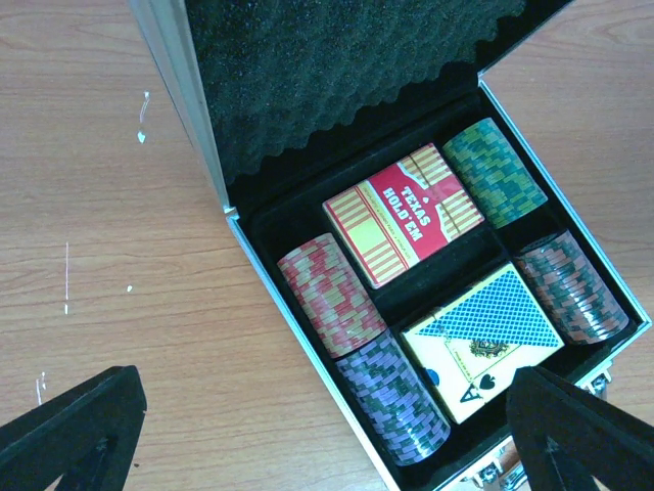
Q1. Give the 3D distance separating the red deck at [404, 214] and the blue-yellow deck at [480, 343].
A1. About 9.6 centimetres.

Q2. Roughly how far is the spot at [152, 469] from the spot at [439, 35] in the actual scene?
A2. About 28.8 centimetres.

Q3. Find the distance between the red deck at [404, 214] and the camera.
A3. About 26.5 centimetres.

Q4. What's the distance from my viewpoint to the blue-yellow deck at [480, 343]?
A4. About 25.4 centimetres.

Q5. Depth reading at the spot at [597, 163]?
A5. About 32.1 centimetres.

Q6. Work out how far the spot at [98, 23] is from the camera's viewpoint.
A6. About 29.6 centimetres.

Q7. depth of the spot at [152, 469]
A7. About 24.2 centimetres.

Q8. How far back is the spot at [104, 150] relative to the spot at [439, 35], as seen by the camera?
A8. About 9.4 centimetres.

